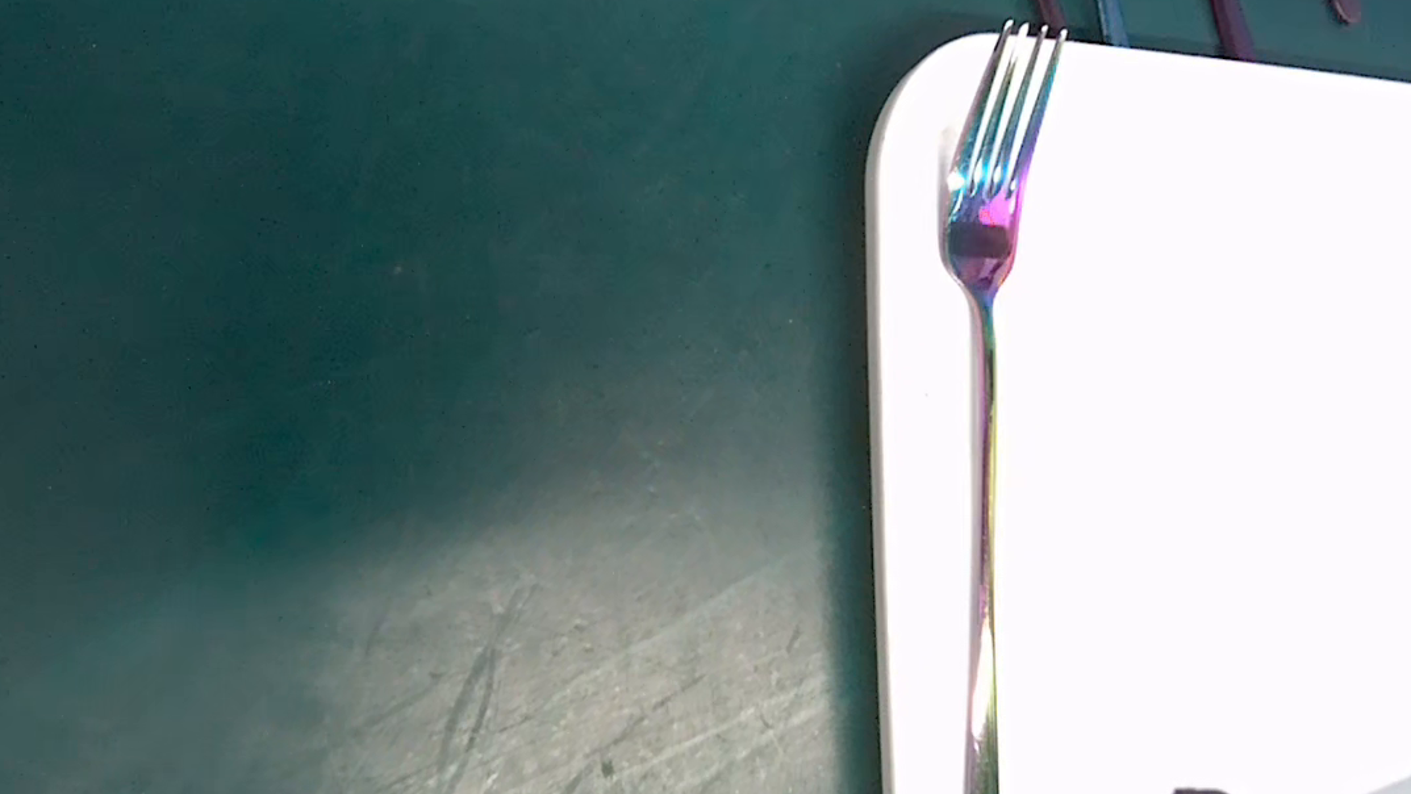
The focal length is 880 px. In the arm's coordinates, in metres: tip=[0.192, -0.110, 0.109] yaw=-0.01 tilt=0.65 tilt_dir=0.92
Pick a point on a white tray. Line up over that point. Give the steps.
White tray: pixel (1298, 295)
Going straight down, the gripper lands at: (544, 552)
Error right in the picture ≈ 0.232 m
Error up in the picture ≈ 0.052 m
Picture right, in the arm's axes = (cos(yaw), sin(yaw)) = (cos(-0.01), sin(-0.01)) = (1.000, -0.010)
Picture up, in the arm's axes = (-sin(yaw), cos(yaw)) = (0.010, 1.000)
Move = error right × picture right + error up × picture up = 0.232 × (1.000, -0.010) + 0.052 × (0.010, 1.000) = (0.233, 0.050) m
New position = tip + move = (0.192, -0.110) + (0.233, 0.050) = (0.425, -0.060) m
Distance to move = √(0.233² + 0.050²) = 0.238 m
Lined up before the move (within 0.02 m)? 0.238 ≥ 0.02, so no
